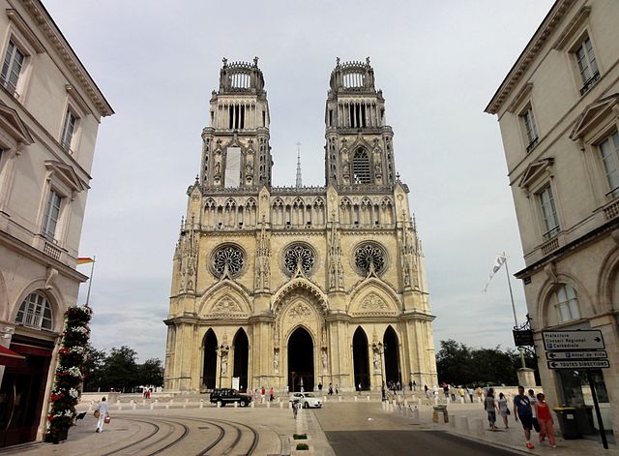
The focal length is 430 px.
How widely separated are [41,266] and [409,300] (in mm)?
37018

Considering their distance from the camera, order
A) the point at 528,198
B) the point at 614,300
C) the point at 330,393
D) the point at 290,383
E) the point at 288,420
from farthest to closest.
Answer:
the point at 290,383 → the point at 330,393 → the point at 288,420 → the point at 528,198 → the point at 614,300

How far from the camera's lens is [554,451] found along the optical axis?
10922 mm

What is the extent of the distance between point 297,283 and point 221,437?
3104 centimetres

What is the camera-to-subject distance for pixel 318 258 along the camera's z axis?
47.4m

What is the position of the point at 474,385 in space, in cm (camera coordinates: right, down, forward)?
(1963, 1877, 5094)

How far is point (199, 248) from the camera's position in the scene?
47.1m

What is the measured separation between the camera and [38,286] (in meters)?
13.5

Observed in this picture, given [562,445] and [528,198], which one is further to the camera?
[528,198]

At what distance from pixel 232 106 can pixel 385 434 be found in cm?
4843

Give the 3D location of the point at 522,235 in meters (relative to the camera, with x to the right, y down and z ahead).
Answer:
(8.29, 0.30, 16.64)

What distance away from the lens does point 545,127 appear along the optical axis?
1501 cm

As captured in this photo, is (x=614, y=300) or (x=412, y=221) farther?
(x=412, y=221)

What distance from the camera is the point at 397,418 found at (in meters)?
21.8

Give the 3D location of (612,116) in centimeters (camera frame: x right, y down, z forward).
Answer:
(817, -300, 1153)

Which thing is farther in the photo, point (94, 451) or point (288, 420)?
point (288, 420)

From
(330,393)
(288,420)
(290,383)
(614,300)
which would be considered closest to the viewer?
(614,300)

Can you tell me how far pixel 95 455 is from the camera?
1116cm

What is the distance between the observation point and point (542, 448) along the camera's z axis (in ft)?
37.5

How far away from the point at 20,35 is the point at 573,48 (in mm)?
17187

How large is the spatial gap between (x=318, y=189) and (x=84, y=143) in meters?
35.1

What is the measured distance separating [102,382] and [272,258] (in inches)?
1542

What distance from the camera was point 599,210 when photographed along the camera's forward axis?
12.0 metres
